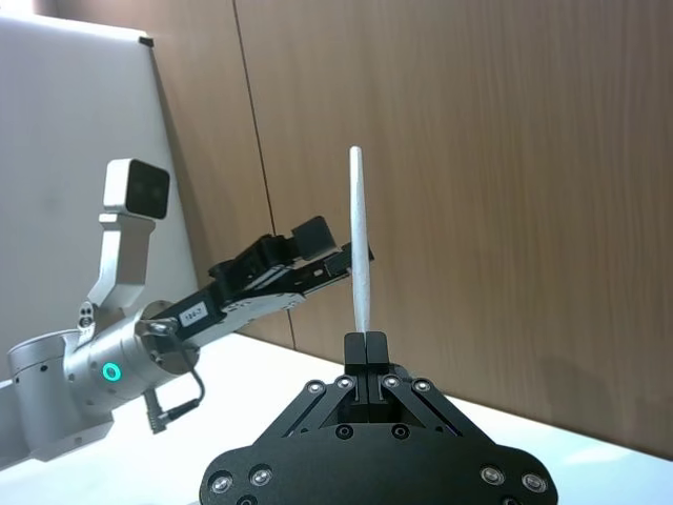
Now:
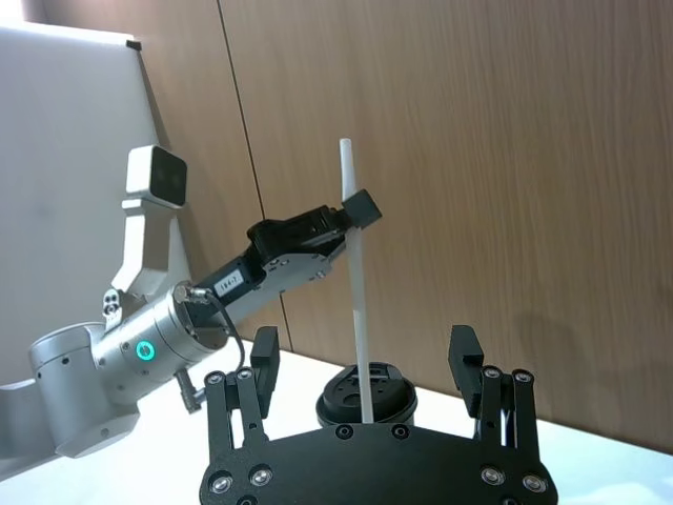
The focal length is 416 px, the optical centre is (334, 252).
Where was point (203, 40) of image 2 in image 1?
[217, 39]
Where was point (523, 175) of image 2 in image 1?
[534, 184]
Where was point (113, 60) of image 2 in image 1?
[122, 56]
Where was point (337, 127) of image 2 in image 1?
[349, 130]
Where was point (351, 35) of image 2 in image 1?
[367, 40]
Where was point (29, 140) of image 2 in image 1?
[40, 133]
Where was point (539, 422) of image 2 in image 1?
[542, 427]
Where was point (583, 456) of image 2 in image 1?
[585, 461]
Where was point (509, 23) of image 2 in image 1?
[526, 35]
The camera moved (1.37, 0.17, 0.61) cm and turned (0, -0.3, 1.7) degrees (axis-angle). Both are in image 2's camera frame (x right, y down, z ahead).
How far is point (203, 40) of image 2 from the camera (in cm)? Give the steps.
Match in image 1: (217, 39)
Lens distortion: small
Without the rotation = (217, 39) rotated by (0, 0.3, -1.7) degrees = (213, 43)
Disparity in x = 213 − 203 = 10 px
Pixels from centre = 213 − 334 = -121 px
Depth = (focal length × move right − pixels from centre × move ahead) ÷ disparity = (416 × 1.37 − (-121) × 0.61) ÷ 10 = (569.92 − (-73.81)) ÷ 10 = 643.73 ÷ 10 = 64.4 cm
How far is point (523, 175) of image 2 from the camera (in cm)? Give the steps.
Match in image 1: (534, 184)
Lens distortion: small
Without the rotation = (534, 184) rotated by (0, 0.3, -1.7) degrees = (535, 178)
Disparity in x = 535 − 523 = 12 px
Pixels from centre = 535 − 334 = 201 px
Depth = (focal length × move right − pixels from centre × move ahead) ÷ disparity = (416 × 1.37 − 201 × 0.61) ÷ 12 = (569.92 − 122.61) ÷ 12 = 447.31 ÷ 12 = 37.3 cm
